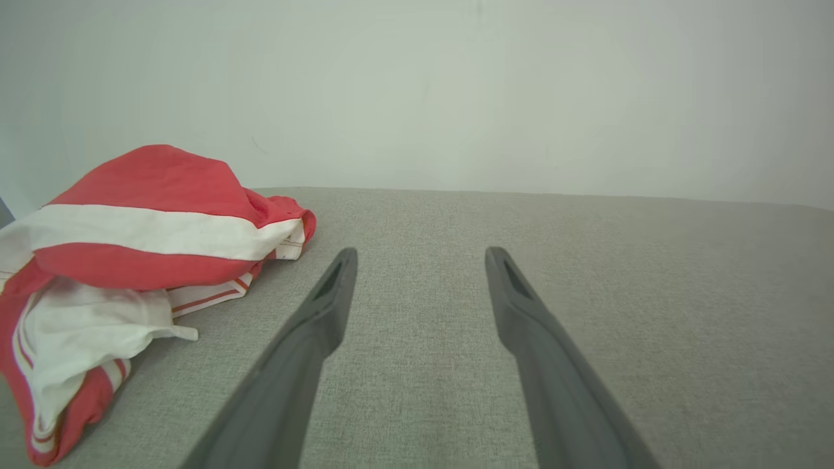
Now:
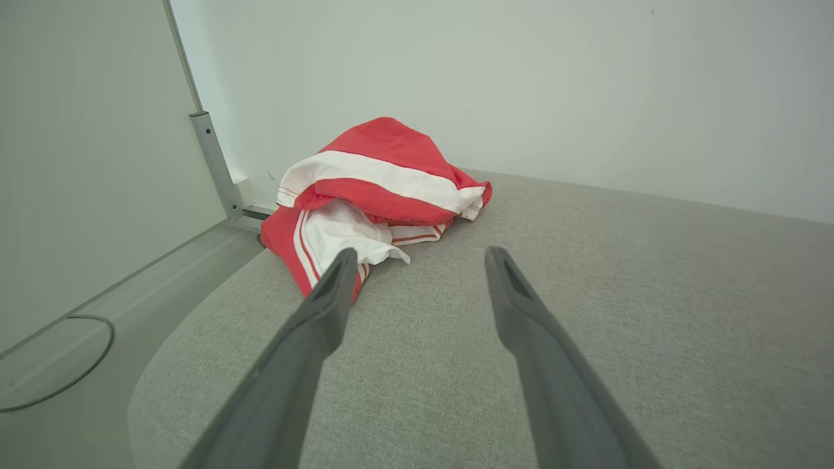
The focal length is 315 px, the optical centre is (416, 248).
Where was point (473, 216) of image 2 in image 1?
[294, 254]
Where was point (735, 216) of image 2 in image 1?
[571, 208]
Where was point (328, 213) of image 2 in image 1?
[63, 294]
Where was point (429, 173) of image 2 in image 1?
[210, 214]
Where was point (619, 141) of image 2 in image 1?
[469, 141]
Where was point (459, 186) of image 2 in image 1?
[259, 224]
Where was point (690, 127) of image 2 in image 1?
[528, 122]
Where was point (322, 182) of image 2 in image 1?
[39, 252]
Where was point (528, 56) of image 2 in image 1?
[362, 60]
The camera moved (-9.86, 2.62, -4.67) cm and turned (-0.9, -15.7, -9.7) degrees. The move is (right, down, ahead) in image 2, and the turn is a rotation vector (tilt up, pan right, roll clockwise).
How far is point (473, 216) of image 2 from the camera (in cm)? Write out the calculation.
Same point in image 1: (294, 254)
Lens distortion: small
With the camera's turn undone = (294, 254) rotated by (0.9, 15.7, 9.7) degrees = (387, 237)
Shift in x = 387 − 473 = -86 px
Pixels from centre = 387 − 416 = -29 px
Depth = (focal length × move right − pixels from centre × move ahead) / shift = (315 × (-9.86) − (-29) × (-4.67)) / (-86) = (-3105.9 − 135.43) / (-86) = -3241.33 / (-86) = 37.7 cm
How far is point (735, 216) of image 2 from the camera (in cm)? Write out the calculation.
Same point in image 1: (571, 208)
Lens distortion: too large to triangulate
Depth ≈ 38.9 cm
